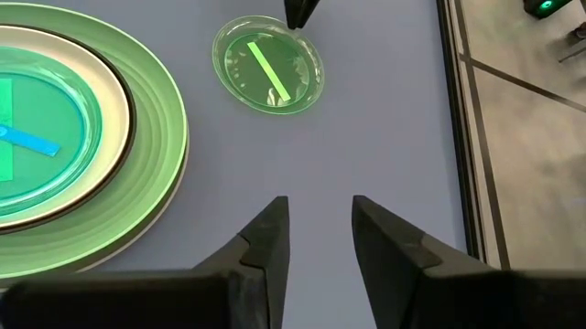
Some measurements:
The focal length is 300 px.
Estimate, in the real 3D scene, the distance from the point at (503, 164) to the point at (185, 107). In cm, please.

207.7 cm

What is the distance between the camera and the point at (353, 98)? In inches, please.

17.7 in

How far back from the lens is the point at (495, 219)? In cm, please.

164.1 cm

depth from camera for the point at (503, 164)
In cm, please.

183.7 cm

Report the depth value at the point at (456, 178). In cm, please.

47.6 cm

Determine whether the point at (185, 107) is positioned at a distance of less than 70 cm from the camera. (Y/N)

Y

